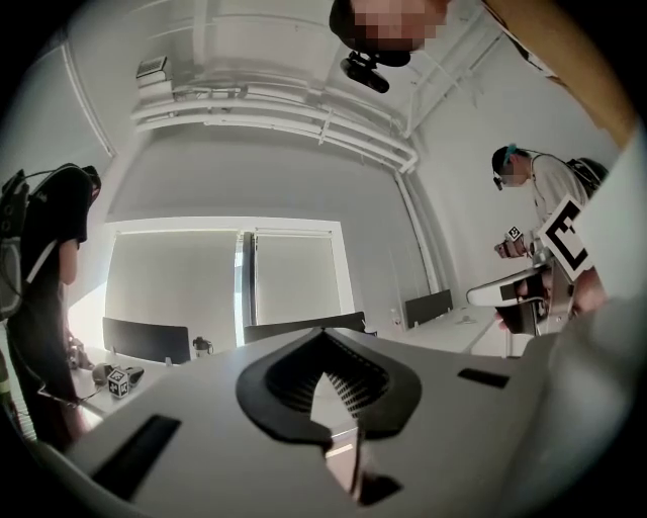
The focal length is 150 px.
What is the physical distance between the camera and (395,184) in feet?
5.956

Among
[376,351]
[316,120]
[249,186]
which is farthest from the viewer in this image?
[316,120]

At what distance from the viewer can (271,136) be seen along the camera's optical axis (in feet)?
4.518

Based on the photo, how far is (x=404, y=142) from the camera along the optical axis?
187.8 centimetres

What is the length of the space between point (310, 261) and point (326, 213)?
1.395 ft

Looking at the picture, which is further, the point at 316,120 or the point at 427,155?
the point at 427,155

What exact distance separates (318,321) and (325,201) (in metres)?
0.981

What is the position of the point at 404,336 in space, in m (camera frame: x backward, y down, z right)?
(-0.953, 0.580, 0.609)

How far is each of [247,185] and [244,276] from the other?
0.736m

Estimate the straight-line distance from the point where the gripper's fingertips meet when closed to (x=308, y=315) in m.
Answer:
1.127

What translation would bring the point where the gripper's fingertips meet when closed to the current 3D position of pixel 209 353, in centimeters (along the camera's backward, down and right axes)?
(-45.8, 41.8, -55.0)

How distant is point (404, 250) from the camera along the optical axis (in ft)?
4.844

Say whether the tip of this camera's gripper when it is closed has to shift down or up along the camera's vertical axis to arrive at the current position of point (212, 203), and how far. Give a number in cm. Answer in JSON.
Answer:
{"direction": "up", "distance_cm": 45.2}

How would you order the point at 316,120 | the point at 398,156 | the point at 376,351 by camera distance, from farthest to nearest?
the point at 398,156
the point at 316,120
the point at 376,351

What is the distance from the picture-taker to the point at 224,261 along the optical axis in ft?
3.344

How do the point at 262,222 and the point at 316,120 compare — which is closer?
the point at 262,222

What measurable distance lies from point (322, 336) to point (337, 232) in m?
1.273

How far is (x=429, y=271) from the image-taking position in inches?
57.03

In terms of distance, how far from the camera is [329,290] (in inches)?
49.92

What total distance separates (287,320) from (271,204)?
901mm

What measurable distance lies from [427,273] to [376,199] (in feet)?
3.253

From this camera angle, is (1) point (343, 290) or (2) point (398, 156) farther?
(2) point (398, 156)

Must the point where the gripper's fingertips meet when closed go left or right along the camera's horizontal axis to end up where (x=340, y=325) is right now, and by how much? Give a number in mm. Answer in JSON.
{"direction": "right", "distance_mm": 115}

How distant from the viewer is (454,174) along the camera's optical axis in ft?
4.620

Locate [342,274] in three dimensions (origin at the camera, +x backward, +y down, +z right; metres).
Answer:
(-1.250, 0.148, 0.174)

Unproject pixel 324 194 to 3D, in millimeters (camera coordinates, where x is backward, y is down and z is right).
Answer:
(-1331, -569, 25)

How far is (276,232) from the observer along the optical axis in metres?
1.246
